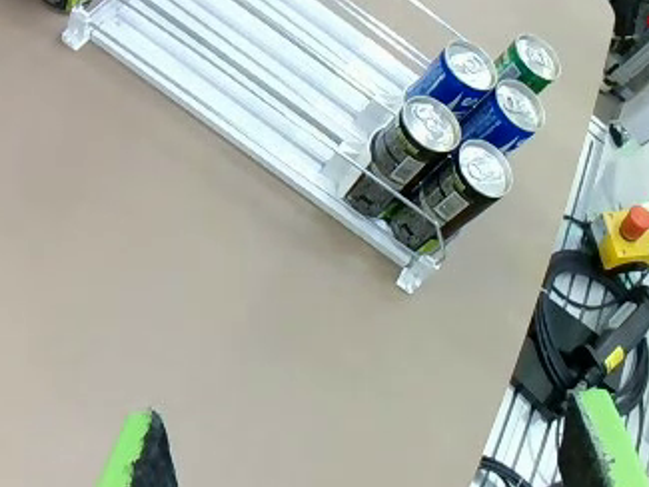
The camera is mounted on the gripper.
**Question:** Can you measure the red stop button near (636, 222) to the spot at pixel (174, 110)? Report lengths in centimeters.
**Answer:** Around 62.0 centimeters

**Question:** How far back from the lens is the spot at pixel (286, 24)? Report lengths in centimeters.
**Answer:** Around 69.7 centimeters

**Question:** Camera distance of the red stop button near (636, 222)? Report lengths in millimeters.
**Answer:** Around 895 millimeters

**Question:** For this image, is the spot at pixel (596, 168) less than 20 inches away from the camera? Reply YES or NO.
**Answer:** NO

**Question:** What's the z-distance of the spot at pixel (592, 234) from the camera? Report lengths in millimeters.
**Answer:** Around 983 millimeters

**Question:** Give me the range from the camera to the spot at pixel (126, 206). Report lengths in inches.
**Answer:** Around 21.5 inches

